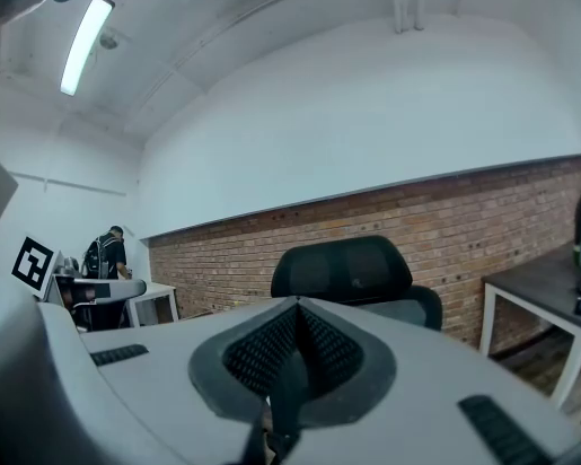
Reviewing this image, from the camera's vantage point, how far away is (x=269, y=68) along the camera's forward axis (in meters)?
1.168

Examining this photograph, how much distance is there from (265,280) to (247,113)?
1405 mm

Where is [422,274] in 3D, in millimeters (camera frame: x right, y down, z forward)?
(795, 273, 869)

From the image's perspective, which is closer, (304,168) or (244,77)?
(304,168)

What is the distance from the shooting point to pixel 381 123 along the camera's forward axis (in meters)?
0.837

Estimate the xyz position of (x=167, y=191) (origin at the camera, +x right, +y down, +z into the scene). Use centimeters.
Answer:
(-144.1, -45.4, 172.1)

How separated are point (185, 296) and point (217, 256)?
31.82 inches

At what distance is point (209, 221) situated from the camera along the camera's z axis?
1.403 m

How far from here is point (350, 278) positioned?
1.335ft

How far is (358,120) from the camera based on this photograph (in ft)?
2.935

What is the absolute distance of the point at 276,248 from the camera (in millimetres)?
1275

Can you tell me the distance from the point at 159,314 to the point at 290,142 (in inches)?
112.36

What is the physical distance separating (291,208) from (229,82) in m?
1.545

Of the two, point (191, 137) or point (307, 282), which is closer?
point (307, 282)

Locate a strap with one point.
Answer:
(284, 388)

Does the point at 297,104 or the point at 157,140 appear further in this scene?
the point at 157,140

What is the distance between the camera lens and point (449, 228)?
2.609ft

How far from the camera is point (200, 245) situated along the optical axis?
1.651 meters
